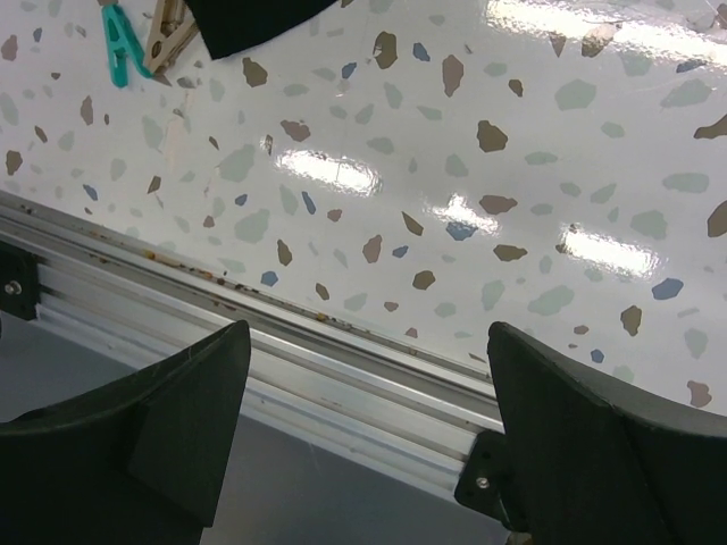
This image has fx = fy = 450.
### Counting pixel columns from the left edge, does the teal clip located at column 122, row 42 come before the middle column?
yes

### Suppose the arm on whichever side of the frame is closer handles the brown clip located at column 173, row 27. Is that the left-side arm?
yes

